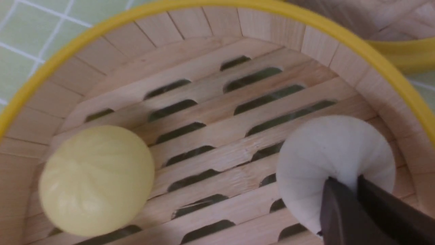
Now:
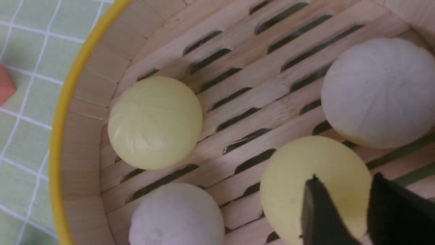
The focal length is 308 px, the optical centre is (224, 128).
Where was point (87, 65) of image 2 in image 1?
[28, 101]
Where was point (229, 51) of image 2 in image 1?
[194, 104]
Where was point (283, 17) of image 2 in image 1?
[255, 79]
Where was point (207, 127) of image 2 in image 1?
[158, 184]
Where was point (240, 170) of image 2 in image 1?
[187, 239]
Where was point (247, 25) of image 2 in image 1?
[216, 80]
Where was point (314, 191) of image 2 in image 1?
on the gripper
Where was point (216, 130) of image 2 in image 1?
[169, 190]
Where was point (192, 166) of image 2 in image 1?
[134, 228]
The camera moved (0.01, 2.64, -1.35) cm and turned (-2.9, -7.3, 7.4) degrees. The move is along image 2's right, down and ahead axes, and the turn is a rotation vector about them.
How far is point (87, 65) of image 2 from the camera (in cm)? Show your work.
In image 1: (28, 101)
Lens distortion: small
Without the rotation = (28, 101) rotated by (2.9, 7.3, -7.4) degrees = (76, 109)
Shift in y = 109 − 65 = 44 px
Pixels from centre = 109 − 128 = -19 px
Depth = (focal length × move down − pixels from centre × move ahead) / shift = (308 × 2.64 − (-19) × (-1.35)) / 44 = (813.12 − 25.65) / 44 = 787.47 / 44 = 17.9 cm
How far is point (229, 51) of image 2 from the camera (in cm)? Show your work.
In image 1: (194, 104)
Lens distortion: small
Without the rotation = (194, 104) rotated by (2.9, 7.3, -7.4) degrees = (229, 90)
Shift in y = 90 − 51 = 39 px
Pixels from centre = 90 − 128 = -38 px
Depth = (focal length × move down − pixels from centre × move ahead) / shift = (308 × 2.64 − (-38) × (-1.35)) / 39 = (813.12 − 51.3) / 39 = 761.82 / 39 = 19.5 cm
